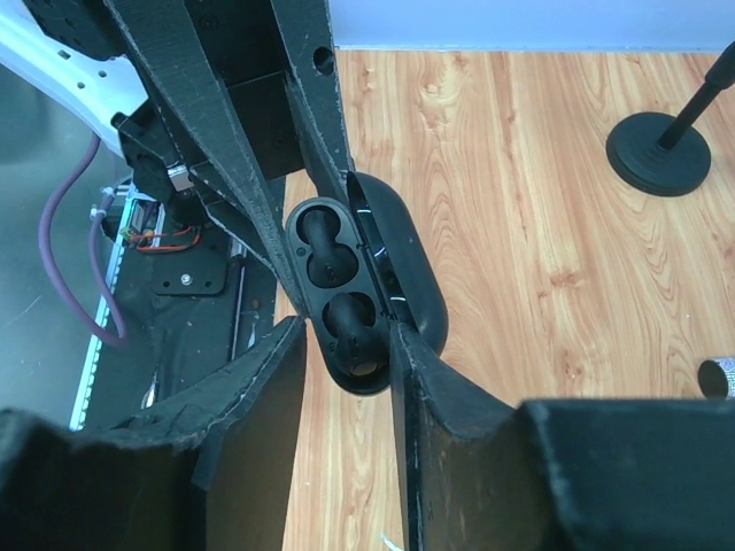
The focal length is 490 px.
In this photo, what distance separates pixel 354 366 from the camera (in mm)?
146

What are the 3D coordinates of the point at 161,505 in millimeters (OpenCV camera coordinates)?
(-23, 25, 54)

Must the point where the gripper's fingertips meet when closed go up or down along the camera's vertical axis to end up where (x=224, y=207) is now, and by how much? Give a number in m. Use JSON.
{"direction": "up", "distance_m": 0.046}

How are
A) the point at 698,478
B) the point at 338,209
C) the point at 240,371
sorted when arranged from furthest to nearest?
the point at 338,209 > the point at 240,371 > the point at 698,478

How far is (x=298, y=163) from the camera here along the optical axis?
22.4 cm

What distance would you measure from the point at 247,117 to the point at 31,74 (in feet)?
0.953

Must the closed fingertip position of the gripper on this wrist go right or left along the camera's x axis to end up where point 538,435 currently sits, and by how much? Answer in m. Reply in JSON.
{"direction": "right", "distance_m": 0.019}

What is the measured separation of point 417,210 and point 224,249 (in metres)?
0.201

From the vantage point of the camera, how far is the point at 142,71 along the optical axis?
0.163 metres

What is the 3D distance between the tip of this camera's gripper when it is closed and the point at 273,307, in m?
0.337

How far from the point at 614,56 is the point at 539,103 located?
0.448 feet

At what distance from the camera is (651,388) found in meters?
0.439

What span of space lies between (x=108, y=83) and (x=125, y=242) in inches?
6.79

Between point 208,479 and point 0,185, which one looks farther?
point 0,185

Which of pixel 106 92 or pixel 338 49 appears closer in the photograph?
pixel 106 92

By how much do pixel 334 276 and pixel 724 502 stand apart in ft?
0.426

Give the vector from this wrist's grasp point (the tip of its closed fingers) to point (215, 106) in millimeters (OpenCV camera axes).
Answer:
(-44, -73, 11)

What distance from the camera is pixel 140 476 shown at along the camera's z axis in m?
0.048

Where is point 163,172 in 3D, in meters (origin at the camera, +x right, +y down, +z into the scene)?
(-0.161, -0.081, 0.387)

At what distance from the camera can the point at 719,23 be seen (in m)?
0.648

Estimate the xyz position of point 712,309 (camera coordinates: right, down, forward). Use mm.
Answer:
(334, 33, 474)

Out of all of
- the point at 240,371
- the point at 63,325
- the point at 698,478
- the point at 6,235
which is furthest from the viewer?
the point at 6,235

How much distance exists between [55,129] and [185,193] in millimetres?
267

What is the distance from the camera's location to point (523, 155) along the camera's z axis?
1.809ft

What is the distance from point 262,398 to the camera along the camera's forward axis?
92mm

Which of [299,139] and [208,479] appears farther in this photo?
[299,139]

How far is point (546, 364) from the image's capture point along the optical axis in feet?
1.470
